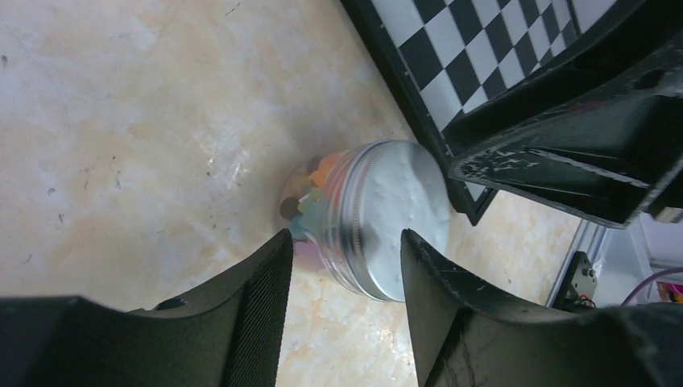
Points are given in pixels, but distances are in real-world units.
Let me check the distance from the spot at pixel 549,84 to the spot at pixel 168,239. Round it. approx. 0.20 metres
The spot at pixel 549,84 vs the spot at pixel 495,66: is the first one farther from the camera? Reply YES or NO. NO
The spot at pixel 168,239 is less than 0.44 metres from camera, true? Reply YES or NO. YES
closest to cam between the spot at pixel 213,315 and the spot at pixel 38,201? the spot at pixel 213,315
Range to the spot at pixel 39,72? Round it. approx. 0.15 metres
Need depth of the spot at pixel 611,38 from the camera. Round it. approx. 0.15 metres
